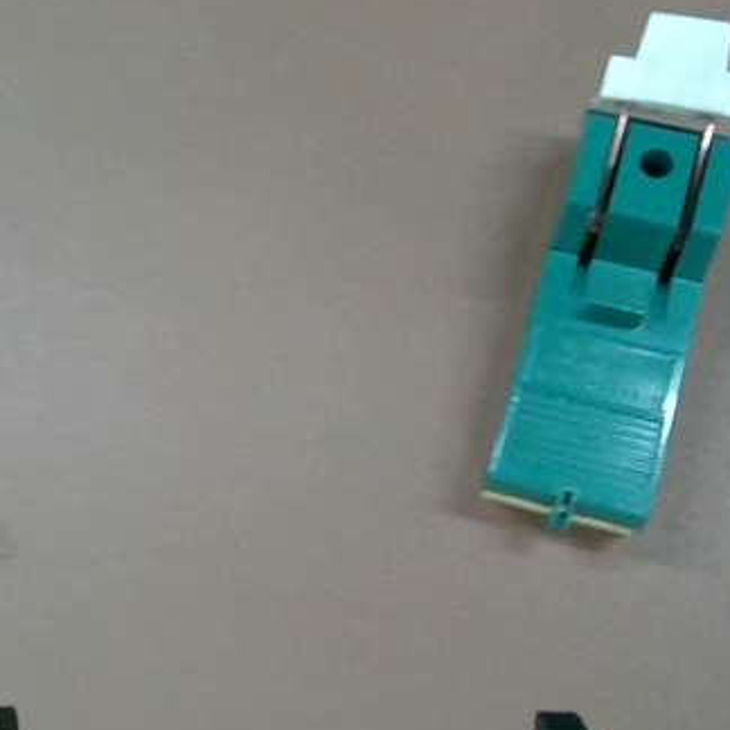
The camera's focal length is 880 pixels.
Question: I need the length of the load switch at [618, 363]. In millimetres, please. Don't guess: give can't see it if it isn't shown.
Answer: roughly 143 mm

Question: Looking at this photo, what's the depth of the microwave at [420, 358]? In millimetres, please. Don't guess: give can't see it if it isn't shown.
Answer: can't see it

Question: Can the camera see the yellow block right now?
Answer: no

